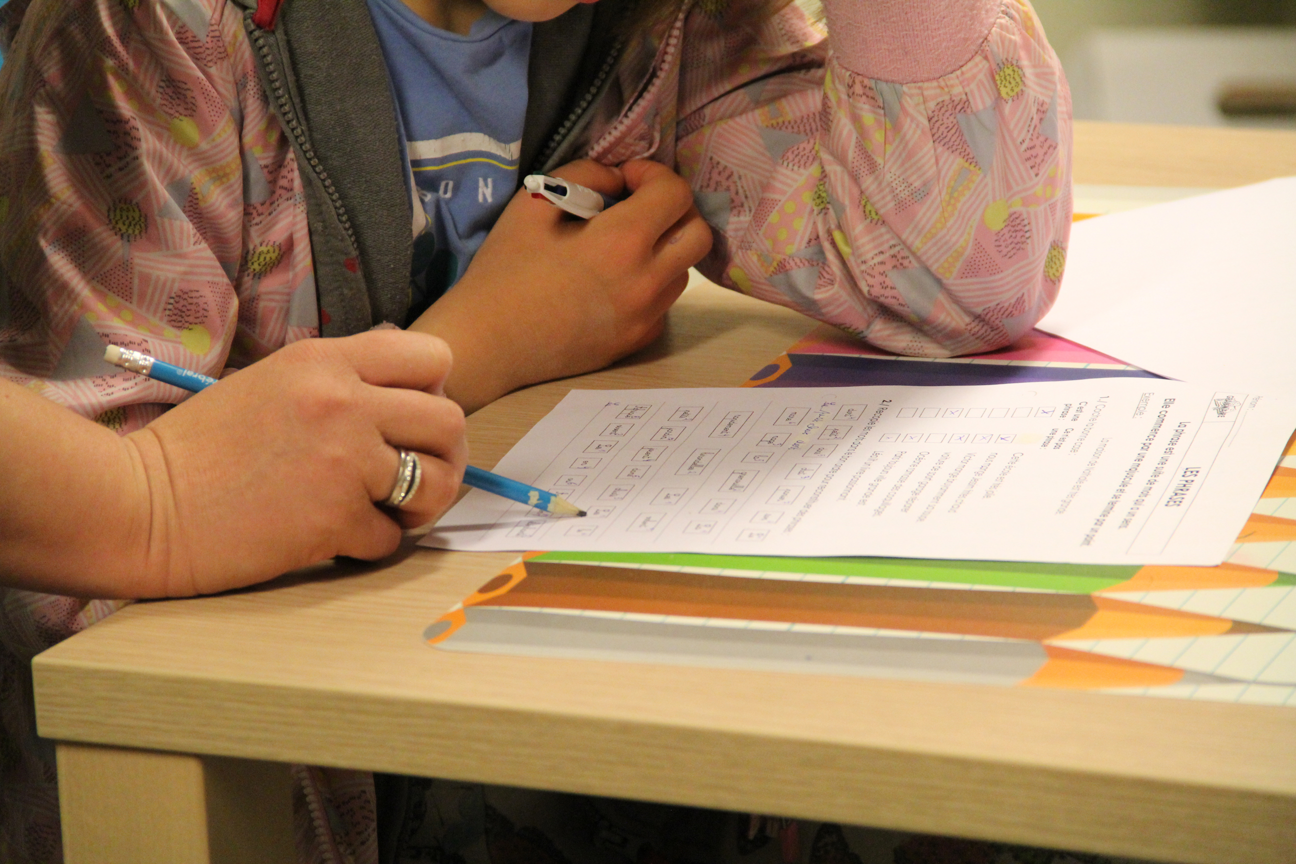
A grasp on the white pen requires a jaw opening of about 1.2cm.
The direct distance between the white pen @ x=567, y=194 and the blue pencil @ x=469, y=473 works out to 18.3cm.
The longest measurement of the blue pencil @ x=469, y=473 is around 17.0cm.
